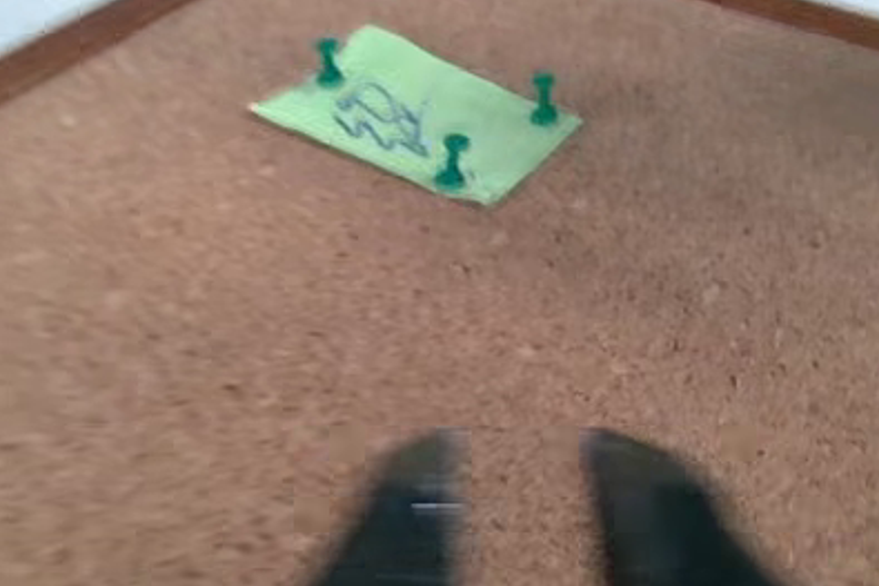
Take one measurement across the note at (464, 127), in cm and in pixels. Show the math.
Actual size ≈ 7.3 cm
Edge pixels: (303, 80), (553, 153)
Apparent size = √((553 − 303)² + (153 − 80)²) = 260 px
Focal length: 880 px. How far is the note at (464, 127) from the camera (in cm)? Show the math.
Distance from the camera = focal length × actual size / apparent size = 880 × 7.3 / 260 = 24.7 cm
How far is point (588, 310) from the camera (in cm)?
19.1
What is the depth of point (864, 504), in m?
0.160
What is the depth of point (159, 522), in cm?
15.1
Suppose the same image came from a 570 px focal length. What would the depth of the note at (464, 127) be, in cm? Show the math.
Distance from the camera = focal length × actual size / apparent size = 570 × 7.3 / 260 = 16.0 cm
